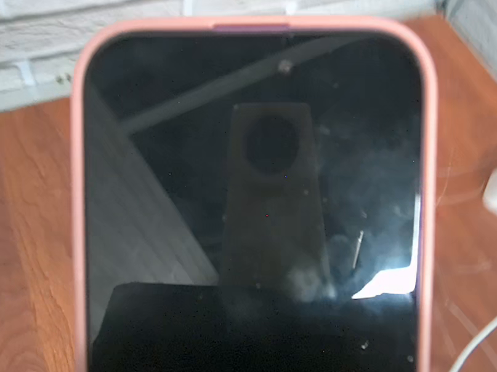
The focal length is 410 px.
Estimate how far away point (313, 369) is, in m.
0.080
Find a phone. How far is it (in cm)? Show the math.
Position in the image: (320, 363)
Edge pixels: (76, 269), (431, 269)
Size in pixels = 431 - 76 = 355 px
Actual size ~ 6.9 cm
Distance from the camera = focal length * actual size / size in pixels = 410 * 6.9 / 355 = 8.0 cm
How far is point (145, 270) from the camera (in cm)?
8.2
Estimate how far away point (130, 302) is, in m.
0.082
